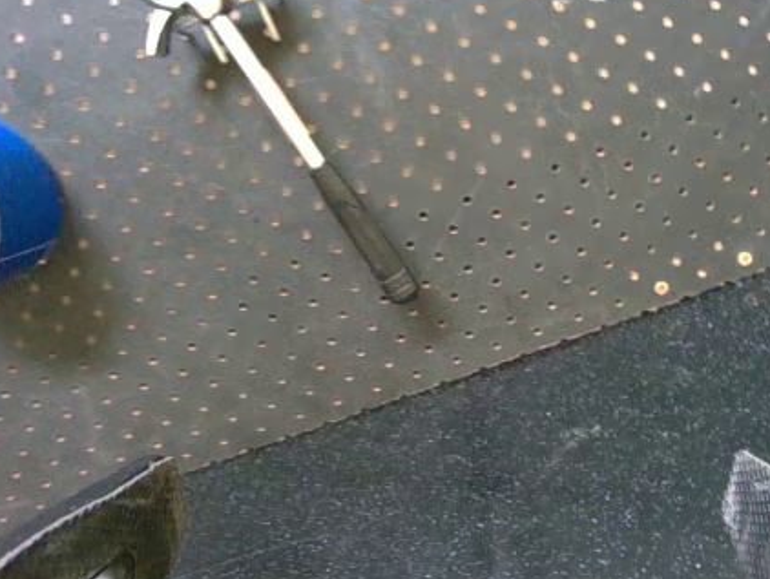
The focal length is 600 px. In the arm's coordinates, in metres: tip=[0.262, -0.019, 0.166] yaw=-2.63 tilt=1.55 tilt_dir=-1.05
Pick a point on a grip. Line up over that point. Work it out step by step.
Grip: at (391, 273)
Where the gripper would land: below the picture
Error right in the picture ≈ -0.066 m
Error up in the picture ≈ 0.223 m
Picture right, in the arm's axes = (cos(yaw), sin(yaw)) = (cos(-2.63), sin(-2.63)) = (-0.872, -0.490)
Picture up, in the arm's axes = (-sin(yaw), cos(yaw)) = (0.490, -0.872)
Move = error right · picture right + error up · picture up = -0.066 · (-0.872, -0.490) + 0.223 · (0.490, -0.872) = (0.167, -0.162) m
Target = tip + move = (0.262, -0.019) + (0.167, -0.162) = (0.429, -0.181) m
Length of the move = √(0.167² + (-0.162)²) = 0.233 m
Lined up to begin with (within 0.02 m)? 0.233 ≥ 0.02, so no
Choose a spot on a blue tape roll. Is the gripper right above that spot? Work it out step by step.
Blue tape roll: at (6, 172)
Where the gripper would land: below the picture
Error right in the picture ≈ -0.214 m
Error up in the picture ≈ 0.197 m
Picture right, in the arm's axes = (cos(yaw), sin(yaw)) = (cos(-2.63), sin(-2.63)) = (-0.872, -0.490)
Picture up, in the arm's axes = (-sin(yaw), cos(yaw)) = (0.490, -0.872)
Move = error right · picture right + error up · picture up = -0.214 · (-0.872, -0.490) + 0.197 · (0.490, -0.872) = (0.283, -0.067) m
Target = tip + move = (0.262, -0.019) + (0.283, -0.067) = (0.545, -0.086) m
Length of the move = √(0.283² + (-0.067)²) = 0.291 m
Lined up (within 0.02 m)? 0.291 ≥ 0.02, so no
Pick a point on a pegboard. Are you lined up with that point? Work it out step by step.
Pegboard: at (623, 121)
Where the gripper would land: below the picture
Error right in the picture ≈ 0.078 m
Error up in the picture ≈ 0.254 m
Picture right, in the arm's axes = (cos(yaw), sin(yaw)) = (cos(-2.63), sin(-2.63)) = (-0.872, -0.490)
Picture up, in the arm's axes = (-sin(yaw), cos(yaw)) = (0.490, -0.872)
Move = error right · picture right + error up · picture up = 0.078 · (-0.872, -0.490) + 0.254 · (0.490, -0.872) = (0.056, -0.260) m
Target = tip + move = (0.262, -0.019) + (0.056, -0.260) = (0.318, -0.279) m
Length of the move = √(0.056² + (-0.260)²) = 0.266 m
Lined up (within 0.02 m)? 0.266 ≥ 0.02, so no
